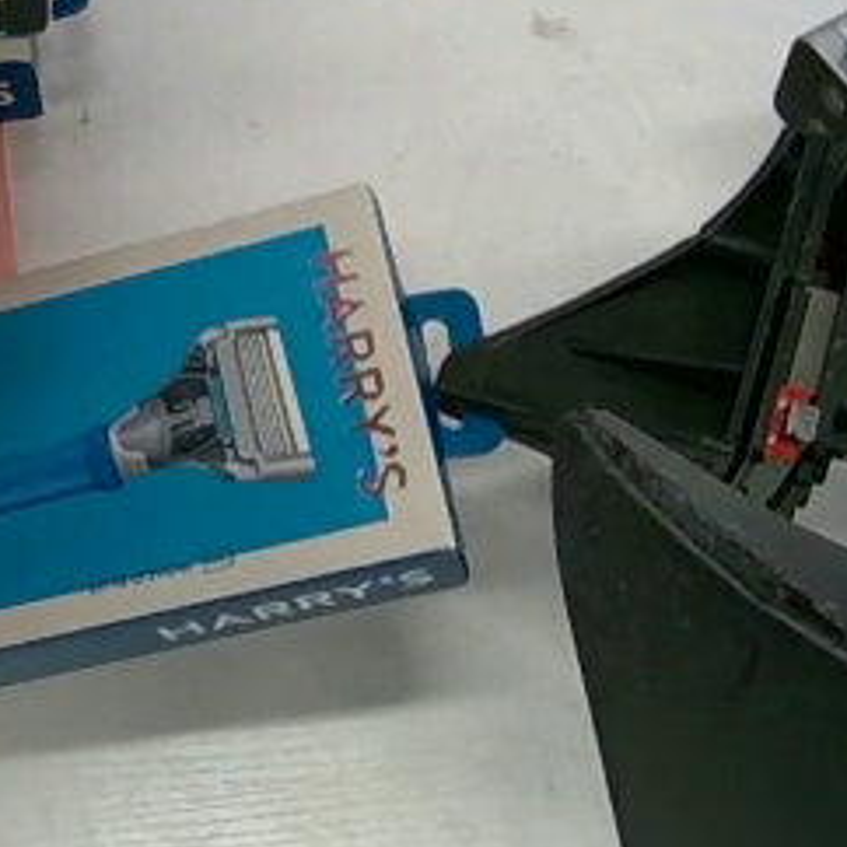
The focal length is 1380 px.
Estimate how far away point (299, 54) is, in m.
0.557
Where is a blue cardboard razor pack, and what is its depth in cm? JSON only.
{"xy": [176, 442], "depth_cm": 36.2}
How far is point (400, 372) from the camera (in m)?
0.360
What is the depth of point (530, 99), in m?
0.544
